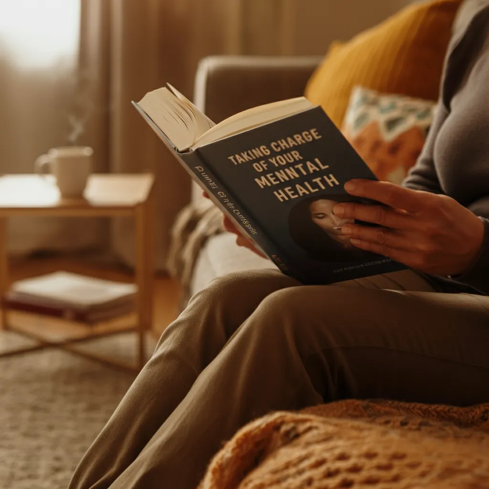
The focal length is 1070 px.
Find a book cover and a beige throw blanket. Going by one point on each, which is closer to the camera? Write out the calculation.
Book cover: pixel (289, 194), depth ≈ 109.8 cm
Beige throw blanket: pixel (191, 240), depth ≈ 175.9 cm
Depths: 109.8 < 175.9
Closer: book cover
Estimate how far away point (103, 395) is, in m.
1.751
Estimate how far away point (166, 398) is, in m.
1.098
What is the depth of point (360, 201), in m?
1.098
